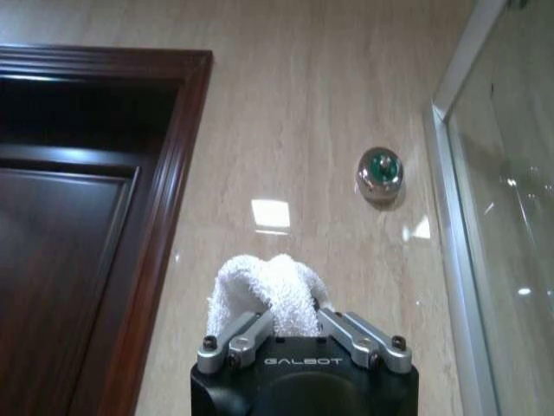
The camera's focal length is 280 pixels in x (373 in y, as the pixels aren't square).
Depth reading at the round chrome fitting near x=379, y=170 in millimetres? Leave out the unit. 568
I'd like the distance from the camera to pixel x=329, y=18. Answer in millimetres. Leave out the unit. 786
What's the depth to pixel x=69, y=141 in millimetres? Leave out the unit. 778
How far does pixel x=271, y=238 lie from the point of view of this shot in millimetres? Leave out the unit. 537
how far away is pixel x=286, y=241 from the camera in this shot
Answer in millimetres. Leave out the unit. 532
